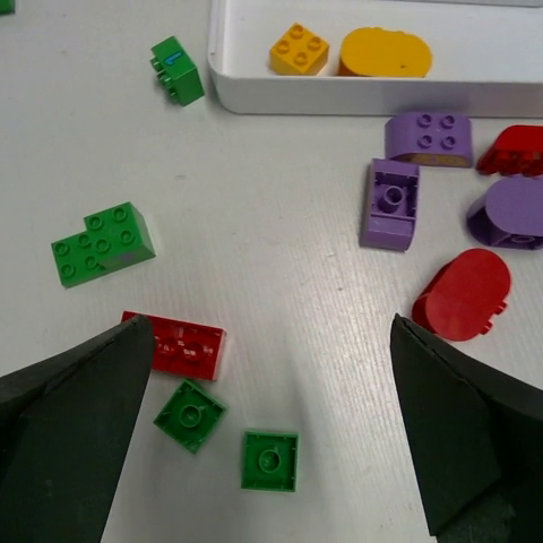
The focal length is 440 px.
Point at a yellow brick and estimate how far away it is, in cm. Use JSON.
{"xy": [301, 51], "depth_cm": 31.2}
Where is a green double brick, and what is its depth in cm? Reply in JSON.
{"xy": [114, 242], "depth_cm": 27.9}
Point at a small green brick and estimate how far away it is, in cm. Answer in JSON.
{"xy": [178, 74], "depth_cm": 30.2}
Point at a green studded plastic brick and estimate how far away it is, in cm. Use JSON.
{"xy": [188, 419], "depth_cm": 26.5}
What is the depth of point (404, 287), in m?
0.302
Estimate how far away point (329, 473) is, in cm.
27.6
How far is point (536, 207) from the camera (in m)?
0.281
